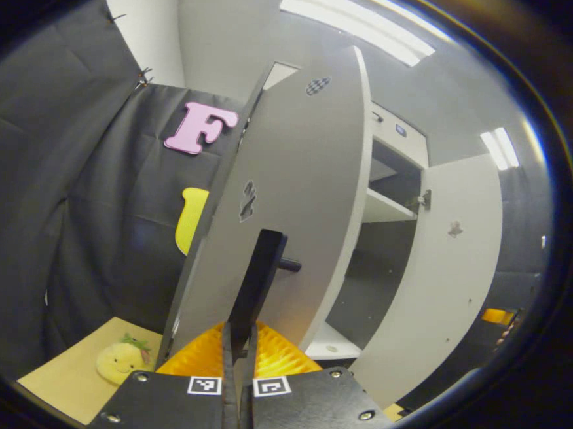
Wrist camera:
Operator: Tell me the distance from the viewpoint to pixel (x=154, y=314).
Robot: 61.0 centimetres
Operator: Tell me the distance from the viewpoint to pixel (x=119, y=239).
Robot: 60.1 centimetres
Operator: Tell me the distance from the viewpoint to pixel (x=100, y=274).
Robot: 54.8 centimetres
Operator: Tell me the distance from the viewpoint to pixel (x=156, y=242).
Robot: 65.4 centimetres
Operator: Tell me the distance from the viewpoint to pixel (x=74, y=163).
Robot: 50.0 centimetres
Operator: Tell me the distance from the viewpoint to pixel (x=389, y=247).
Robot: 53.5 centimetres
